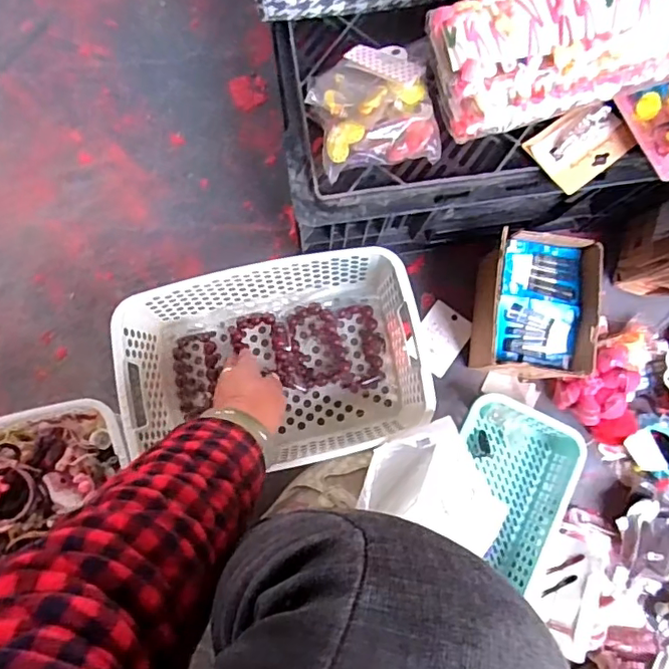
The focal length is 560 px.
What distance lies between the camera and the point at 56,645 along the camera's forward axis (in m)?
0.217

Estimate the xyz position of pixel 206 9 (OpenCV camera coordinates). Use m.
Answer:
(-0.159, -0.403, 0.695)

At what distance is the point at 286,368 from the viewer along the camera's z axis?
2.053 feet

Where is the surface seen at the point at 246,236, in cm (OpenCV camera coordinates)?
(-10.4, -11.6, 66.2)

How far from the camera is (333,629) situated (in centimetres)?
19.3

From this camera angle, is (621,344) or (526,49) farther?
(621,344)

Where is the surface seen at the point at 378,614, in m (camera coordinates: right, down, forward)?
(0.015, 0.096, 0.193)

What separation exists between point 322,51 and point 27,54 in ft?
1.342

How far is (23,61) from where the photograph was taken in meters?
0.670

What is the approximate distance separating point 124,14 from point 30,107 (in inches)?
6.38

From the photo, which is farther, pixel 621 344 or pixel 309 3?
pixel 621 344

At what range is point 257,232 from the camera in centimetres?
66.0

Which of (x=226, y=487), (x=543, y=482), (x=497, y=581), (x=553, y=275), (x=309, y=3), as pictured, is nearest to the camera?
(x=497, y=581)

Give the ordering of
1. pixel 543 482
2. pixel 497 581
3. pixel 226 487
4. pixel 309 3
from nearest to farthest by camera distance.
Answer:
pixel 497 581
pixel 226 487
pixel 309 3
pixel 543 482

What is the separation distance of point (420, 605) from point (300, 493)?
401mm

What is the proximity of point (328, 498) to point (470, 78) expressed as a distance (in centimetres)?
40.2

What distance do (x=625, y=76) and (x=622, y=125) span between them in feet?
0.213

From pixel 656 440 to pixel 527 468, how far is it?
14.2cm

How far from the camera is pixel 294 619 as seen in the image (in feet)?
0.687

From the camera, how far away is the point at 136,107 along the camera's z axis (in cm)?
67.0

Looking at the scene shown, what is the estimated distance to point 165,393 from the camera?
0.630 meters

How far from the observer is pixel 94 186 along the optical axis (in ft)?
2.152

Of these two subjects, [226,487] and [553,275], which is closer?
[226,487]
